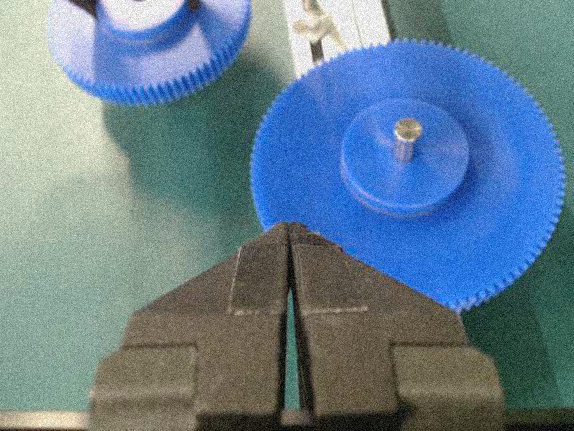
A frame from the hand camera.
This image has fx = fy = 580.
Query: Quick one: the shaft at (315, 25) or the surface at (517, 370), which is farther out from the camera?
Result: The shaft at (315, 25), it's more distant.
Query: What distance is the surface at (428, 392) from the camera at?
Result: Maybe 78 mm.
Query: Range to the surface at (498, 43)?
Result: It's 343 mm away.
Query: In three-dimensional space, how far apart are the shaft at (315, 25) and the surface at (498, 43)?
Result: I'd say 108 mm.
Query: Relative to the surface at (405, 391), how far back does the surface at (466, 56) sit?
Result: That's about 215 mm.
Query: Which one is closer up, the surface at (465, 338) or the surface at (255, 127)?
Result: The surface at (465, 338).
